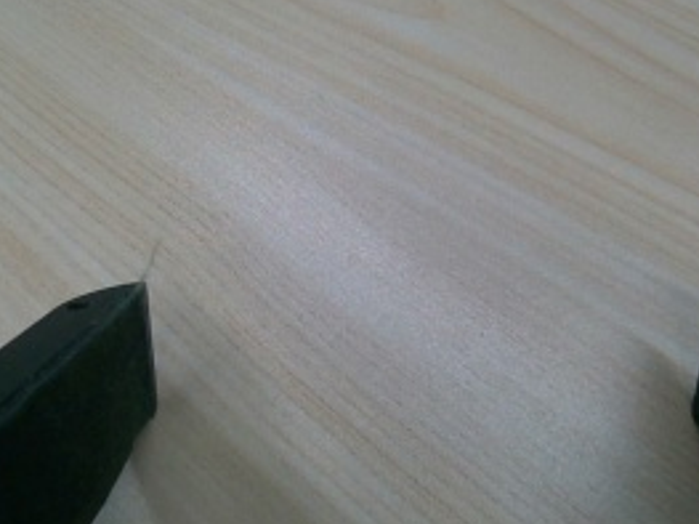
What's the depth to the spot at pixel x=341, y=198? about 11.7 centimeters
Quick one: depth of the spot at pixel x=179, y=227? about 11.5 centimeters
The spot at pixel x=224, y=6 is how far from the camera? about 14.5 centimeters
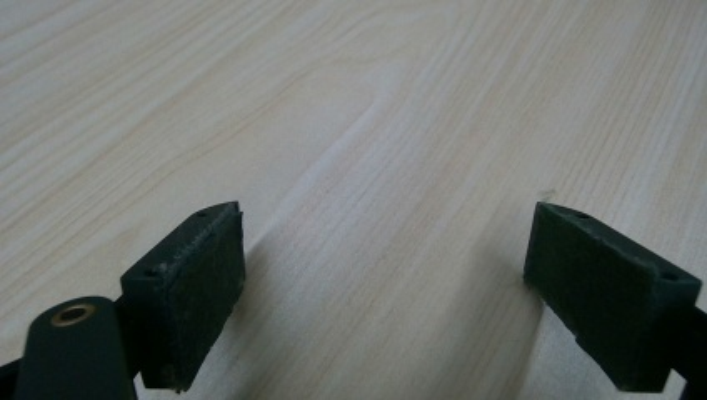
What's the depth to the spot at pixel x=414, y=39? about 14.6 centimeters
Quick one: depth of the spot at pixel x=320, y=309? about 9.8 centimeters
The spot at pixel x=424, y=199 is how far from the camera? about 11.3 centimeters
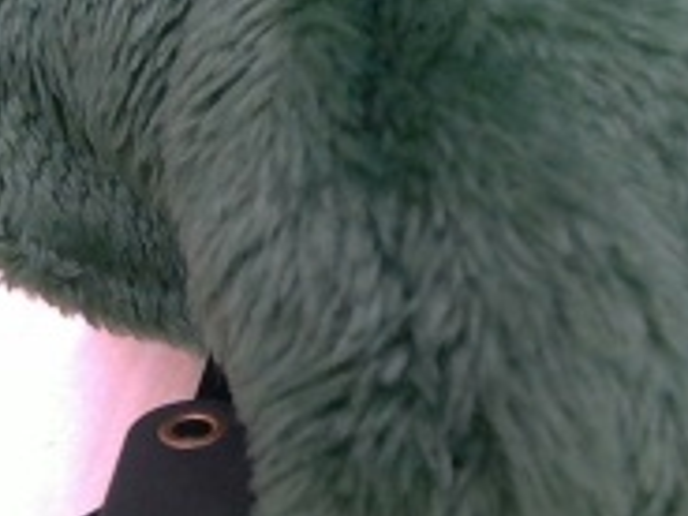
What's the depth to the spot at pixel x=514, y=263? about 6.1 centimeters
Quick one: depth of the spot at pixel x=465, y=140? about 6.3 centimeters
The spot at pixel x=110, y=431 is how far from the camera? about 19.6 centimeters
